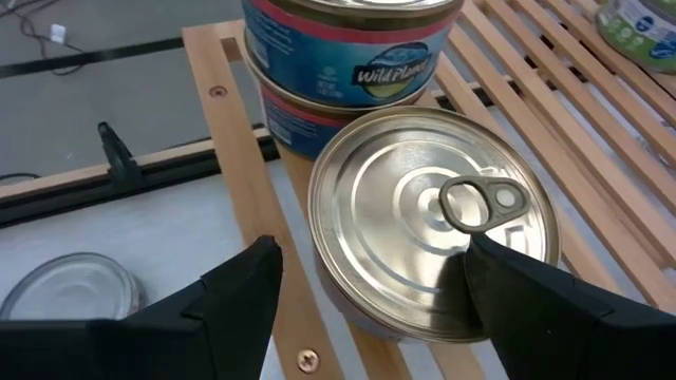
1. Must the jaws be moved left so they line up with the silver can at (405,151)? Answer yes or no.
No.
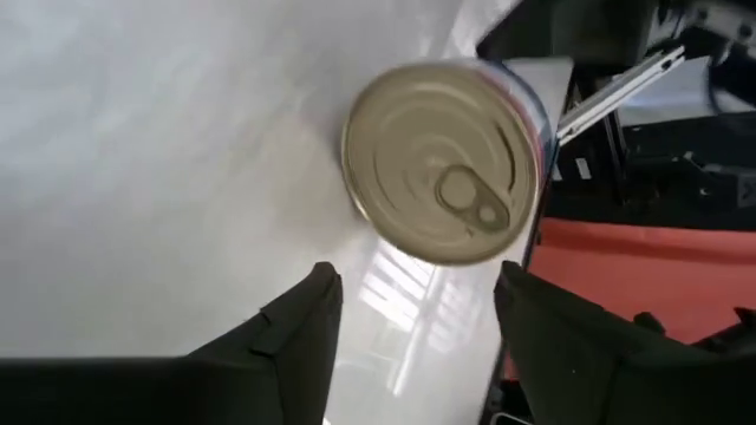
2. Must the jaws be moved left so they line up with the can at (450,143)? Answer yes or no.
No.
